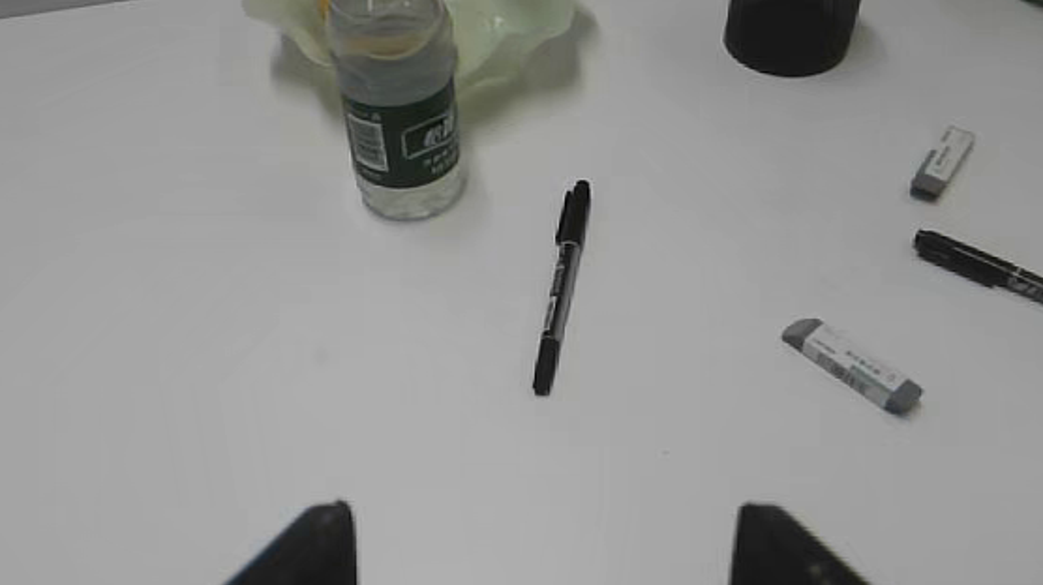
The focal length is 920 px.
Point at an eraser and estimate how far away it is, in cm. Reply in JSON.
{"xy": [852, 366], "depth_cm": 41.6}
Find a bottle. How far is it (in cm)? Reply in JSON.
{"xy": [398, 94], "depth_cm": 44.0}
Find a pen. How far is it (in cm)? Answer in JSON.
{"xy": [559, 285], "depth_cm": 45.5}
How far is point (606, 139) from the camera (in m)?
0.539
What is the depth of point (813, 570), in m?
0.097
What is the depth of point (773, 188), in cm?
50.7
